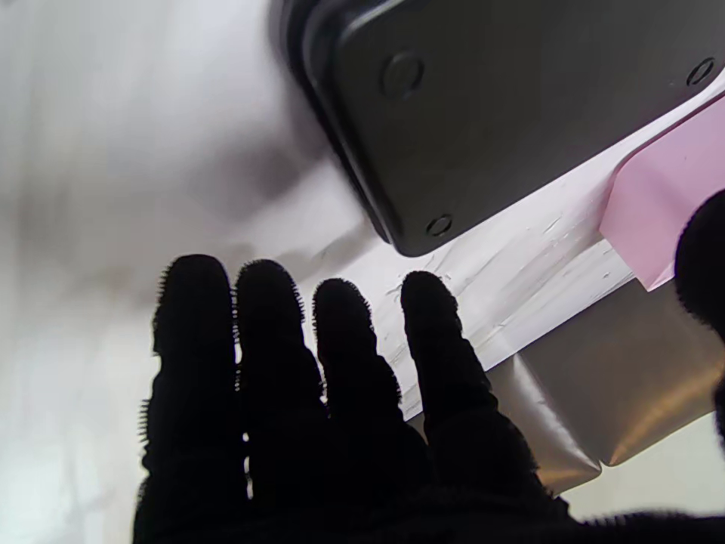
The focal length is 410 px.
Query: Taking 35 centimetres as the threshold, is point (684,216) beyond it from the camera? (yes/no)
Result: No.
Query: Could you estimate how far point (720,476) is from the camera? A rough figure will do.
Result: I'd estimate 45 centimetres.
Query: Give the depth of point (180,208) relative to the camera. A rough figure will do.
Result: Maybe 13 centimetres.
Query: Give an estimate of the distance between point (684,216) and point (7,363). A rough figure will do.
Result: That's roughly 32 centimetres.
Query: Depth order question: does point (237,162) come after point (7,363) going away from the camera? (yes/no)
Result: No.
